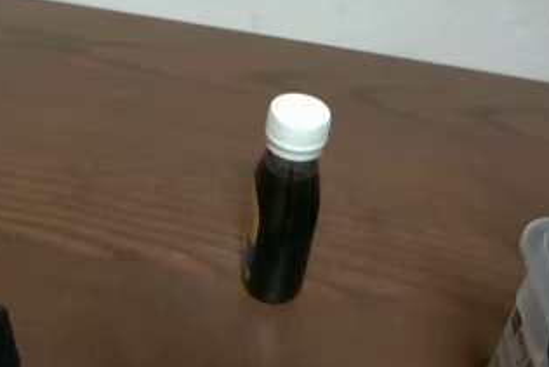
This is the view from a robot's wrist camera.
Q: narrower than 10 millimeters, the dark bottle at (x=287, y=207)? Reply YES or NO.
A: NO
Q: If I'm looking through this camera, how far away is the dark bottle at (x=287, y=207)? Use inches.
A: Roughly 10.9 inches from the viewpoint.
